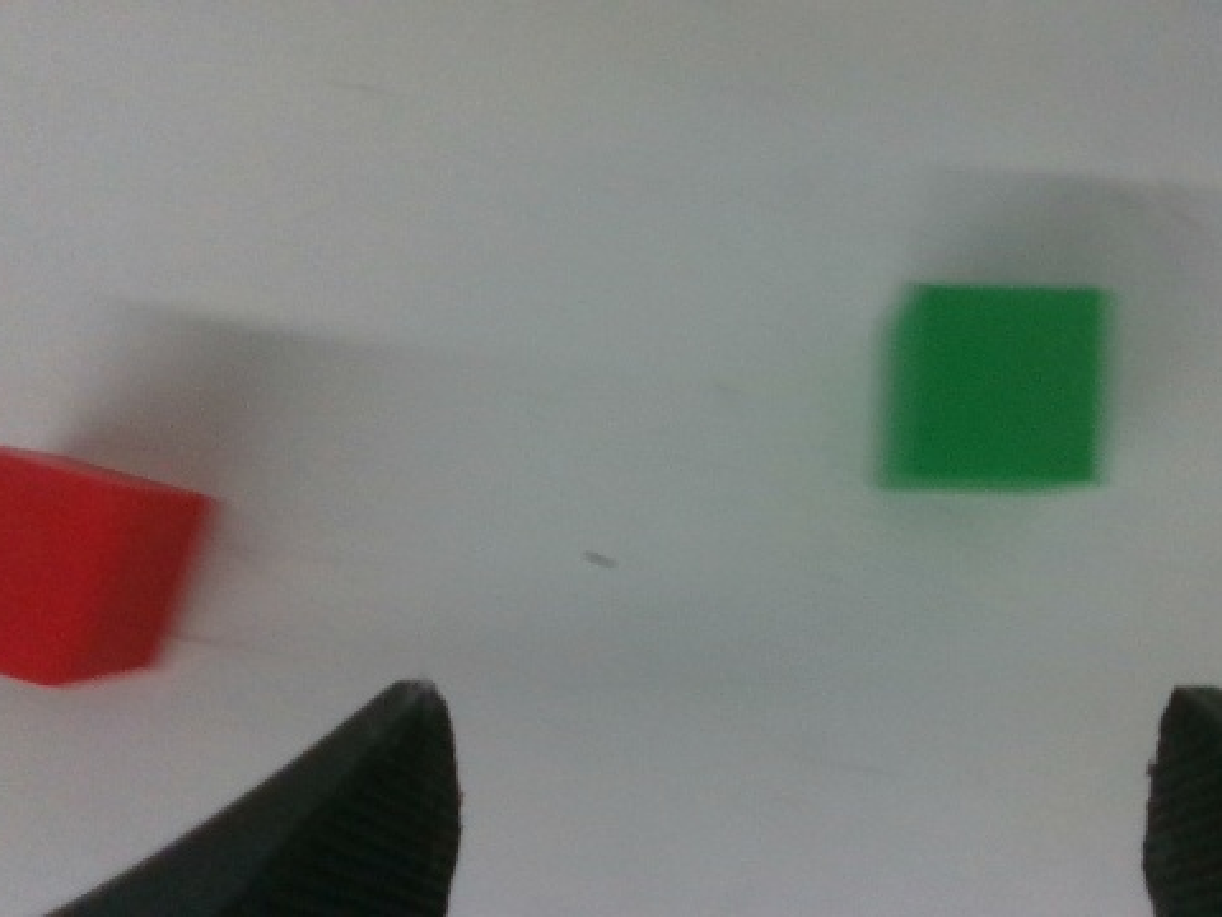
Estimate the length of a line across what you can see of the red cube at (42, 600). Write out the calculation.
Actual span ≈ 5.2 cm
Edge pixels: (22, 682), (77, 462)
Apparent span = sqrt((77 - 22)^2 + (682 - 462)^2) = 227 px
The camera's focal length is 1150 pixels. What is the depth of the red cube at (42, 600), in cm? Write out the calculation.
Distance from the camera = focal length * actual span / apparent span = 1150 * 5.2 / 227 = 26.3 cm
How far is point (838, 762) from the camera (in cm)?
33.0
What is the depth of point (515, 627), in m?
0.330
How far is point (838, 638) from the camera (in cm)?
33.3
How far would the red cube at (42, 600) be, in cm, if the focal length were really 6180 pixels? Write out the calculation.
Distance from the camera = focal length * actual span / apparent span = 6180 * 5.2 / 227 = 141.6 cm
